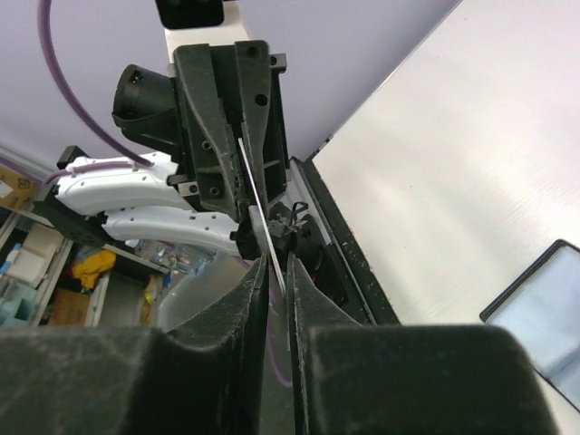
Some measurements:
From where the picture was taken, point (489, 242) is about 37.4 cm away.
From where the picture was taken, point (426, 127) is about 52.0 cm away.
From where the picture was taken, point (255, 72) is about 21.7 cm away.
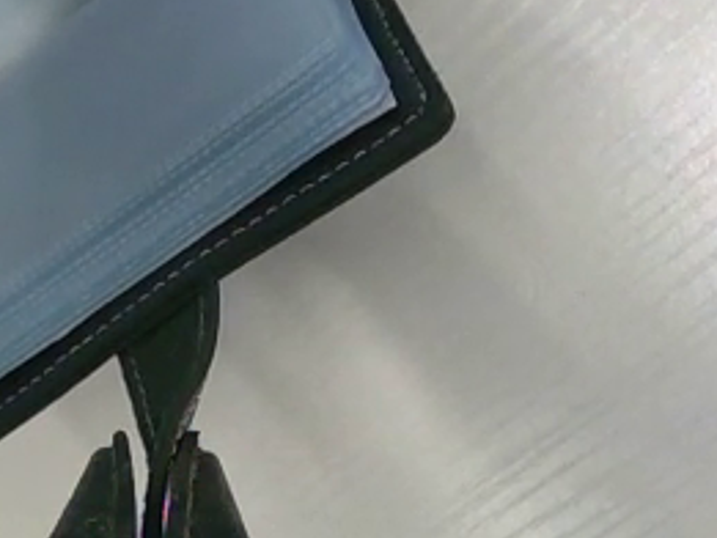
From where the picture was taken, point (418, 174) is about 21.3 cm away.
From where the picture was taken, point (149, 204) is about 16.2 cm away.
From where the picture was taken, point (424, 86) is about 15.3 cm away.
